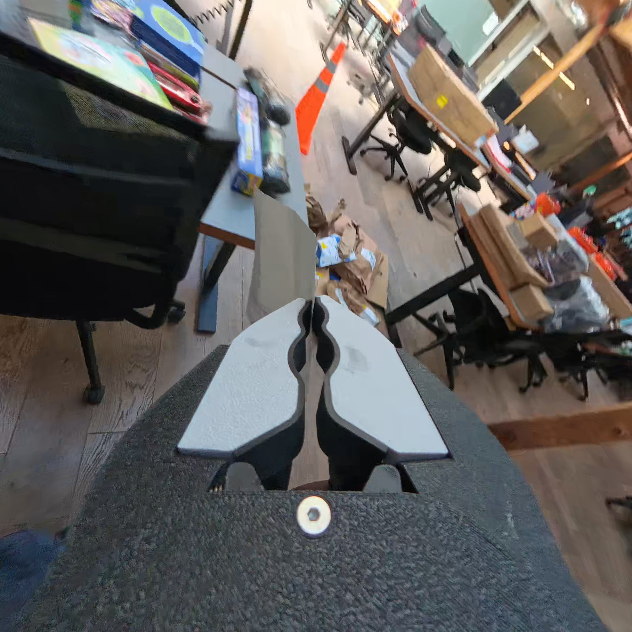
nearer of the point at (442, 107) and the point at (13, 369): The point at (13, 369)
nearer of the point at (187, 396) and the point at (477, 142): The point at (187, 396)
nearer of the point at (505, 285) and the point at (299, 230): The point at (299, 230)
